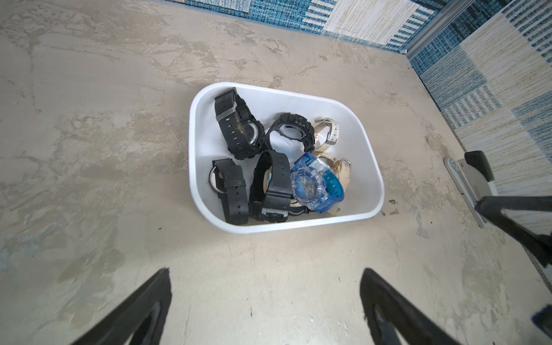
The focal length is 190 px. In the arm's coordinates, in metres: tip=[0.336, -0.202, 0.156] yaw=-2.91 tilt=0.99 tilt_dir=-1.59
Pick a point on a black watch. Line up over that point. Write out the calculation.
Black watch: at (242, 130)
Where the gripper would land: (222, 275)
Offset right in the image ≈ -0.004 m
Offset up in the image ≈ 0.126 m
Image right, in the arm's axes = (cos(yaw), sin(yaw)) = (cos(-2.91), sin(-2.91)) = (-0.973, -0.230)
Image up, in the arm's axes = (-sin(yaw), cos(yaw)) = (0.230, -0.973)
Move = offset right * image right + offset up * image up = -0.004 * (-0.973, -0.230) + 0.126 * (0.230, -0.973) = (0.033, -0.122) m
Goal = tip + move = (0.336, -0.202) + (0.033, -0.122) = (0.369, -0.324) m
Length of the move = sqrt(0.033^2 + (-0.122)^2) = 0.126 m
Lined up already (within 0.02 m)? 0.126 >= 0.02, so no
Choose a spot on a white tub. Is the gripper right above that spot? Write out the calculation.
White tub: at (269, 102)
Where the gripper would land: (222, 275)
Offset right in the image ≈ 0.034 m
Offset up in the image ≈ 0.191 m
Image right, in the arm's axes = (cos(yaw), sin(yaw)) = (cos(-2.91), sin(-2.91)) = (-0.973, -0.230)
Image up, in the arm's axes = (-sin(yaw), cos(yaw)) = (0.230, -0.973)
Move = offset right * image right + offset up * image up = 0.034 * (-0.973, -0.230) + 0.191 * (0.230, -0.973) = (0.011, -0.194) m
Goal = tip + move = (0.336, -0.202) + (0.011, -0.194) = (0.347, -0.396) m
Length of the move = sqrt(0.011^2 + (-0.194)^2) = 0.194 m
Lined up (within 0.02 m)? 0.194 >= 0.02, so no
